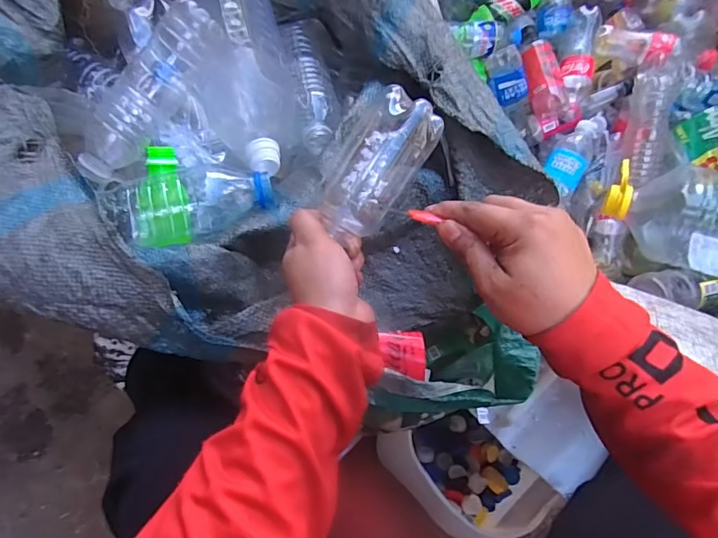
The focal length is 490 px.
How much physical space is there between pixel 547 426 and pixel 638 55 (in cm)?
73.1

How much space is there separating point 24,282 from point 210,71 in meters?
0.275

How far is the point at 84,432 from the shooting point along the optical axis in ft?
2.433

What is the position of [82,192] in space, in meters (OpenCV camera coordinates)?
(-0.231, -0.064, 0.391)

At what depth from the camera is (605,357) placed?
29.7 centimetres

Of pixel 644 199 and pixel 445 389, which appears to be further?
pixel 644 199

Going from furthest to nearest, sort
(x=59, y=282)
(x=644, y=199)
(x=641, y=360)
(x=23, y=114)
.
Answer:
(x=644, y=199)
(x=23, y=114)
(x=59, y=282)
(x=641, y=360)

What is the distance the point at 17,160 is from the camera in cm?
38.8

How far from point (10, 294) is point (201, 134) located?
0.243m

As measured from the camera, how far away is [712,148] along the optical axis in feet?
2.816

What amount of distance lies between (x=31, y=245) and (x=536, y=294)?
364mm

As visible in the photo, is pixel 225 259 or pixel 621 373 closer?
pixel 621 373

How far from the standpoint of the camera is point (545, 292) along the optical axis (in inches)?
11.79

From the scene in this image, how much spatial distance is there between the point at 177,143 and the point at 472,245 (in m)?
0.333

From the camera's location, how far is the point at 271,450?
0.281 metres

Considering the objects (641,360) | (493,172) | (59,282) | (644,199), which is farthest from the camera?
(644,199)

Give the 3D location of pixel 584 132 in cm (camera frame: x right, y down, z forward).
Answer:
(38.1, -23.3, 88.2)

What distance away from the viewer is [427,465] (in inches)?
33.83

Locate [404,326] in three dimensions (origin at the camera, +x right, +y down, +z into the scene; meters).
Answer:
(0.046, 0.061, 0.522)

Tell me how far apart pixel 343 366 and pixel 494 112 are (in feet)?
1.002

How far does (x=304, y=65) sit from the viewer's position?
21.71 inches

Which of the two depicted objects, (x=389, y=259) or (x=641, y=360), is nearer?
(x=641, y=360)

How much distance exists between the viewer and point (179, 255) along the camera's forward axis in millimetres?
392
